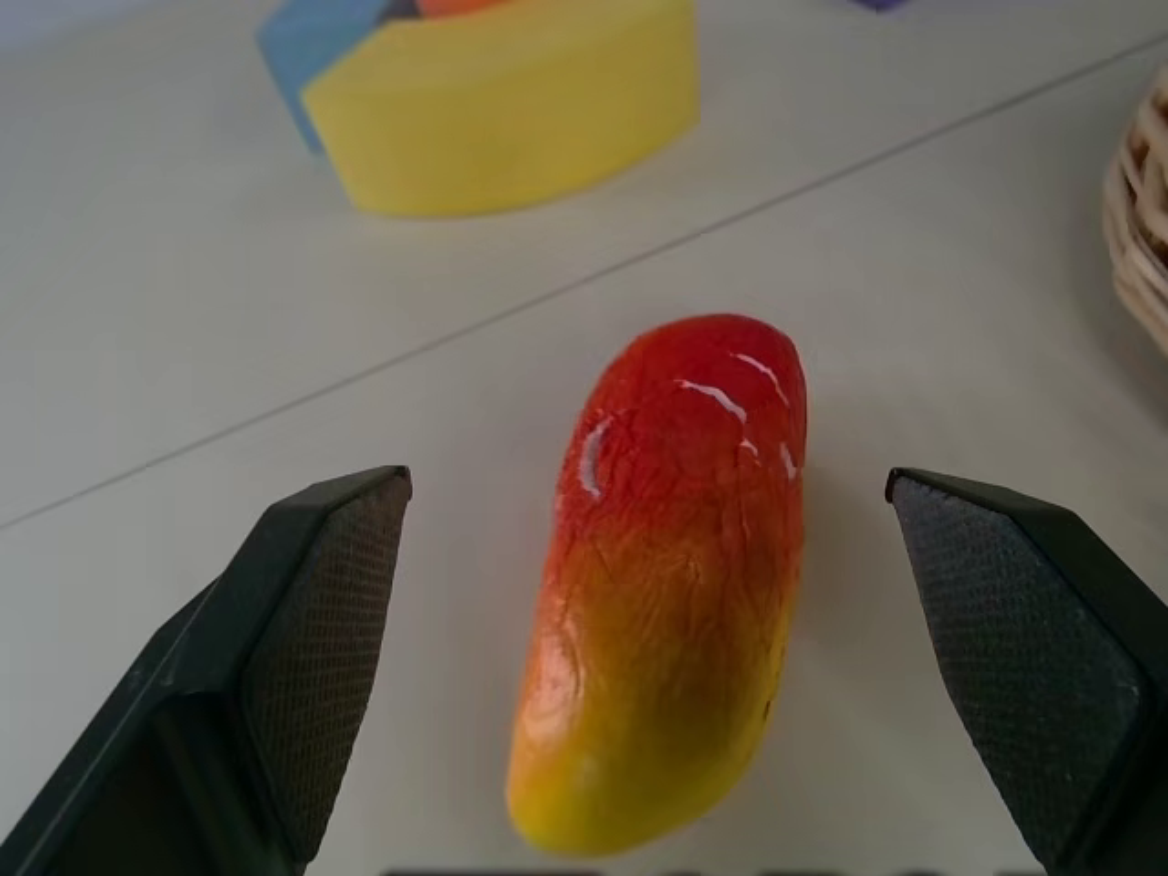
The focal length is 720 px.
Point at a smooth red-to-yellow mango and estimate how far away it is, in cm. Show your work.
Pixel: (670, 573)
Endpoints: (546, 566), (791, 610)
Span in the image = √((791 - 546)² + (610 - 566)²) = 249 px
Physical span ≈ 4.3 cm
Depth = focal length × physical span / span in the image = 720 × 4.3 / 249 = 12.4 cm
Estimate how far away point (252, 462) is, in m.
0.213
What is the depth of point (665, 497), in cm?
12.8
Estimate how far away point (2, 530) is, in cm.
21.5
